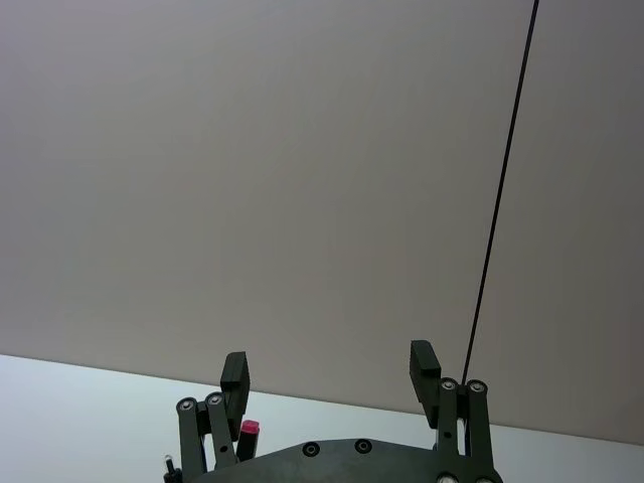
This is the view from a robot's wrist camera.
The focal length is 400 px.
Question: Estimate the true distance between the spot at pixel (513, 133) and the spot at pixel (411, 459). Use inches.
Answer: 15.4

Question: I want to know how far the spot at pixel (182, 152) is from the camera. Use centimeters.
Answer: 46.5

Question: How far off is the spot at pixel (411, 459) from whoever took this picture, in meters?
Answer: 0.097

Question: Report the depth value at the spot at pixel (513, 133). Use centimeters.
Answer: 40.4

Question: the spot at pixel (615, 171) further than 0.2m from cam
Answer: Yes.

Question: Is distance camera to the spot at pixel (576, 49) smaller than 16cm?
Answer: No.

